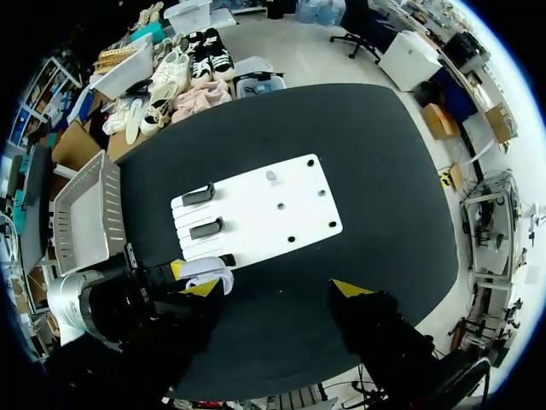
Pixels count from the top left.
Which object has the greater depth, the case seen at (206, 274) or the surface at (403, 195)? the surface at (403, 195)
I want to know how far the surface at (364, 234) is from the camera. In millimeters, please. about 330 mm
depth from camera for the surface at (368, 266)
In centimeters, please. about 32 cm
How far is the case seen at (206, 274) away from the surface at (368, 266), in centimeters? about 31 cm
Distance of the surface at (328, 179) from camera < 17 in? yes
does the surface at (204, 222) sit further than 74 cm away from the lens no
